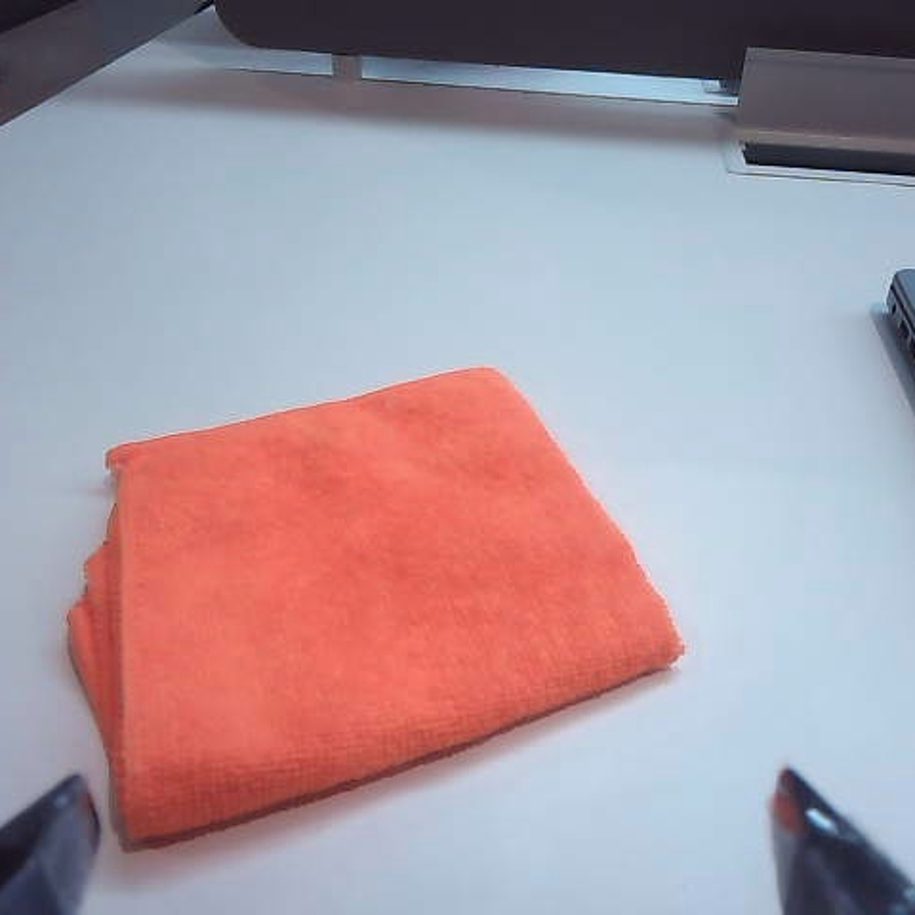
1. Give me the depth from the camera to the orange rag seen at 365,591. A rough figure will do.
Roughly 26 centimetres from the viewpoint.
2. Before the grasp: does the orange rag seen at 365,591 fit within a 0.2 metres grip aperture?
yes
